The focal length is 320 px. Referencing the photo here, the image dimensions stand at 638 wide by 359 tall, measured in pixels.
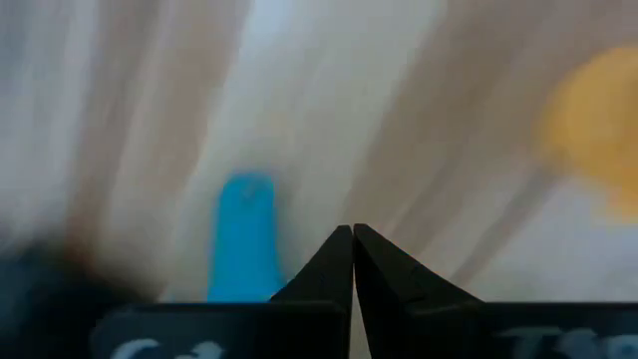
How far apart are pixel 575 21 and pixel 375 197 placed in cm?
13.2

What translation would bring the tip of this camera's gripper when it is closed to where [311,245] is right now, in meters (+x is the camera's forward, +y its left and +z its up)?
(0.100, 0.017, -0.021)

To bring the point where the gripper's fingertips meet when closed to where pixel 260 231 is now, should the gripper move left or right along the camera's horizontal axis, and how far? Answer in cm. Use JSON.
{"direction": "left", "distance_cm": 4.5}

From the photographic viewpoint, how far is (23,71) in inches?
7.48

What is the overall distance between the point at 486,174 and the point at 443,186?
0.082ft

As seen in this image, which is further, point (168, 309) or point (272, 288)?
point (272, 288)

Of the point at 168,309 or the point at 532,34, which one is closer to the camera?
the point at 168,309

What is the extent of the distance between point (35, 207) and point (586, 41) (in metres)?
0.346

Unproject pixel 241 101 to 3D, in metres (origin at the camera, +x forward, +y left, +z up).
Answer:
(0.183, 0.045, 0.047)

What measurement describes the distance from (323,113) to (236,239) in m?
0.086

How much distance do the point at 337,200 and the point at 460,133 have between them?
79 millimetres

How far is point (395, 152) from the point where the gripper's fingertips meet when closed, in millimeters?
89

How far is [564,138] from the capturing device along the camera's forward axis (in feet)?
0.565

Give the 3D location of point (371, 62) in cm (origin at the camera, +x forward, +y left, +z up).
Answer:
(16.9, -2.6, 6.4)

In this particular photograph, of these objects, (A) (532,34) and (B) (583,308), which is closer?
(B) (583,308)

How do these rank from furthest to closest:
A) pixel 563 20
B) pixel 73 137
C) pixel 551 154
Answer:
pixel 73 137 > pixel 551 154 > pixel 563 20

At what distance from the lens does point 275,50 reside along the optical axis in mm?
172

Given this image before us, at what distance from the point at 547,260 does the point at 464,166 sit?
8.4cm

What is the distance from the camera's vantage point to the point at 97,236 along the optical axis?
8.86 inches

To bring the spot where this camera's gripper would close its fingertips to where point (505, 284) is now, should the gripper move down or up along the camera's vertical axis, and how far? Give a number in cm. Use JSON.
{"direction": "down", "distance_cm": 4.6}

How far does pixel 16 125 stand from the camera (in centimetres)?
20.2

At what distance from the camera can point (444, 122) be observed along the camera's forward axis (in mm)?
176

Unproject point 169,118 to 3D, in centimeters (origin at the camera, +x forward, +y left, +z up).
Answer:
(19.0, 9.0, 3.9)

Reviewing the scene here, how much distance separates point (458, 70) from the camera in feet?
0.546

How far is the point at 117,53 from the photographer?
0.593 feet

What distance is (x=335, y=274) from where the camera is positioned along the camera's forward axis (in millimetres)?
69

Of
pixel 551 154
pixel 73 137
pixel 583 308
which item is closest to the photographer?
pixel 583 308
